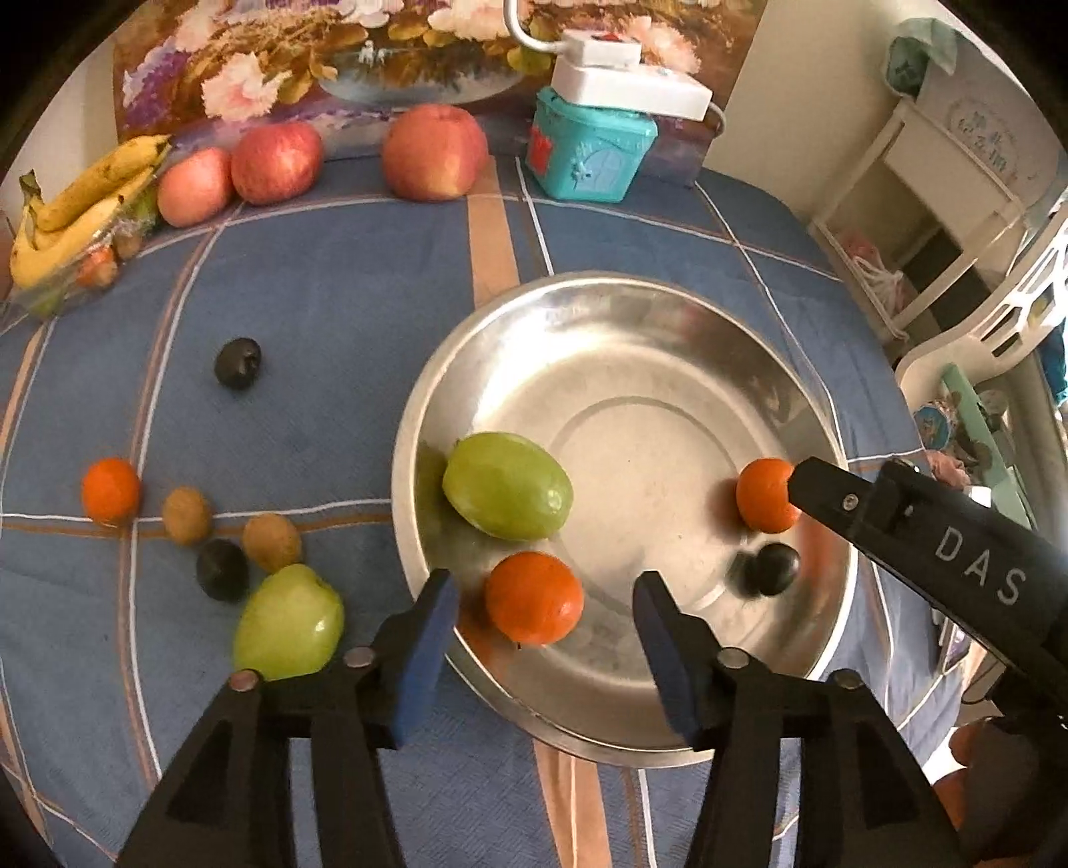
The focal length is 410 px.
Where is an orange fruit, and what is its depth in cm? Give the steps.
Position in the image: (535, 598)
Edge pixels: (498, 563), (568, 633)
Apparent size = √((568 - 498)² + (633 - 563)²) = 99 px
True size ≈ 3.6 cm
Depth = focal length × true size / apparent size = 410 × 3.6 / 99 = 14.9 cm
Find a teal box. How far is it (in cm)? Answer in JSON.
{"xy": [584, 151], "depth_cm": 22.6}
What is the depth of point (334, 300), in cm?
18.8
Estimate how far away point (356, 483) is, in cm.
16.2
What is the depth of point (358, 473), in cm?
16.4
